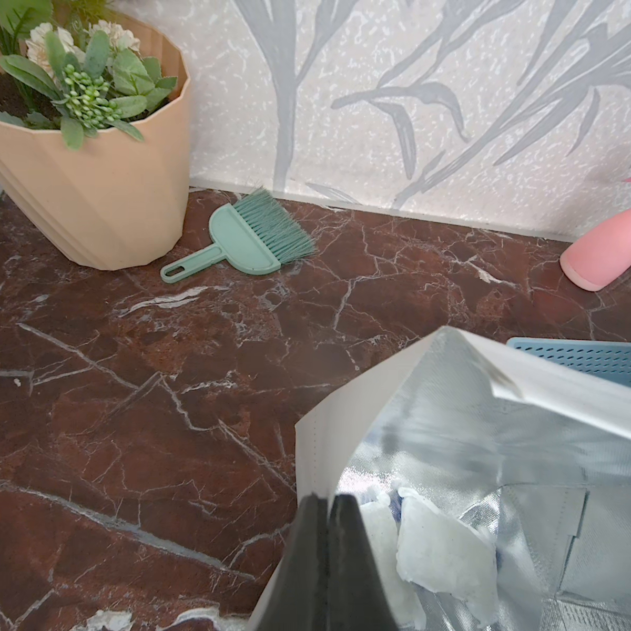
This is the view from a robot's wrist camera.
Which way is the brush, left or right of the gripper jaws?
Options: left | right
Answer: left
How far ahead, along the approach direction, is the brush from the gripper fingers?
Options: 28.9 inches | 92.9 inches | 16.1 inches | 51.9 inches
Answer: 16.1 inches
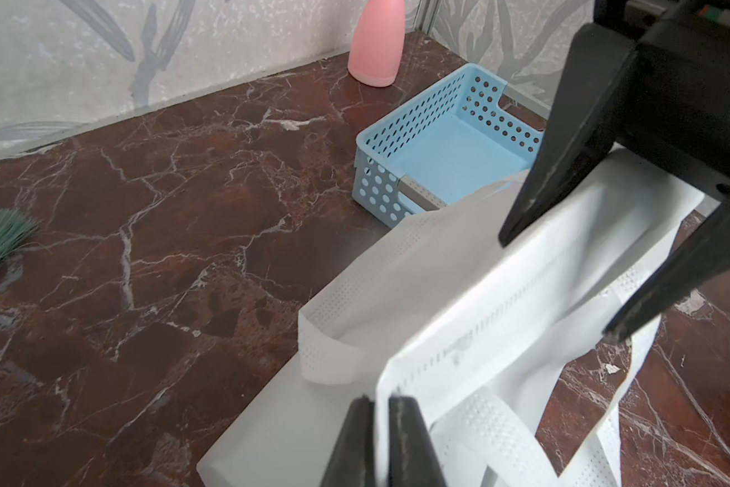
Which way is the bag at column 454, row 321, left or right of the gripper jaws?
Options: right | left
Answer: right
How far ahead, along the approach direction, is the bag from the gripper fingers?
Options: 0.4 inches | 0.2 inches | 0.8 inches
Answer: 0.8 inches
